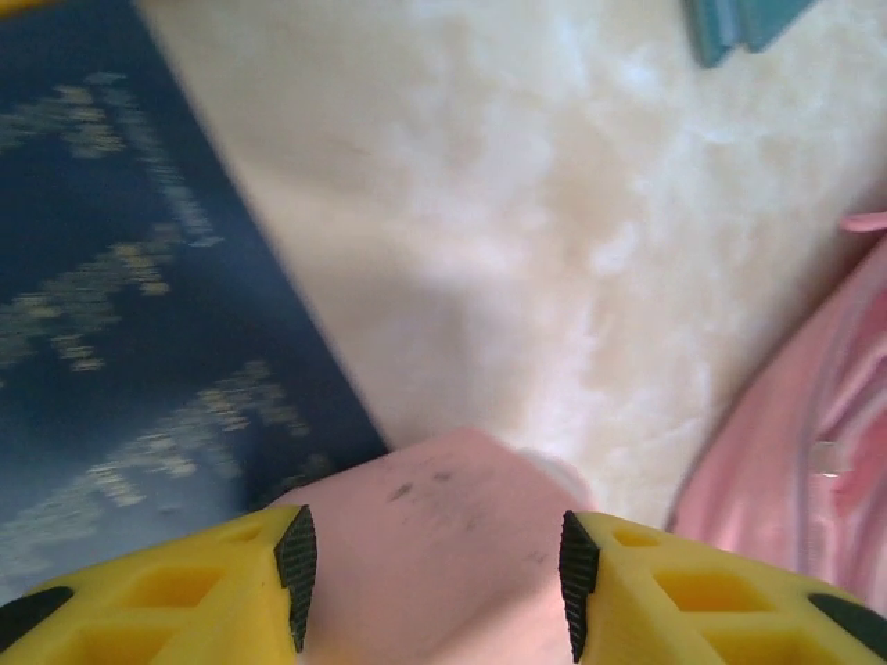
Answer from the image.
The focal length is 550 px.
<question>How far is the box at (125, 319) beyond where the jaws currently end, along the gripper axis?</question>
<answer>0.022 m</answer>
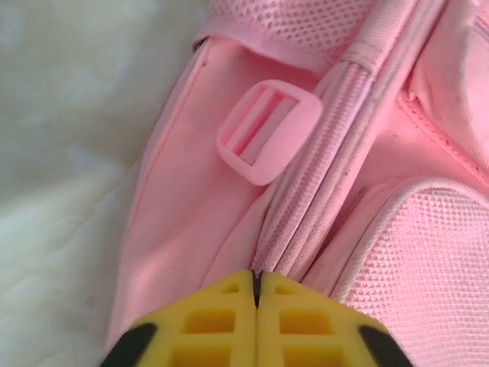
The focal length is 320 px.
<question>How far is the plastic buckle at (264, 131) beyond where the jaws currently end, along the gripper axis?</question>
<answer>0.028 m</answer>
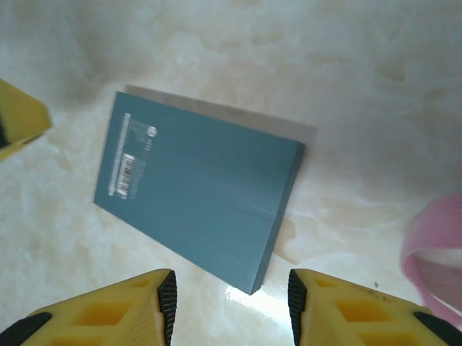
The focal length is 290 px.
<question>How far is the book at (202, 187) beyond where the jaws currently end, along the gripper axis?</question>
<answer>0.087 m</answer>
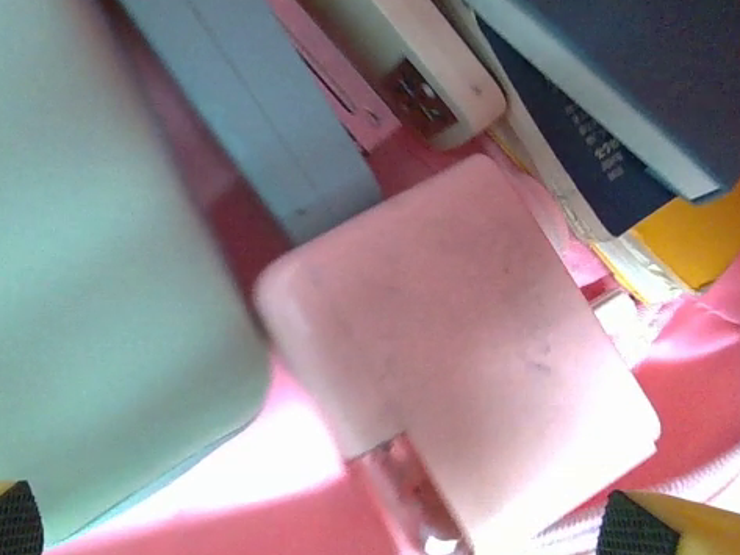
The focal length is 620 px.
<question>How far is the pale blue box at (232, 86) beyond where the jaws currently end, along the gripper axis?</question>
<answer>0.084 m</answer>
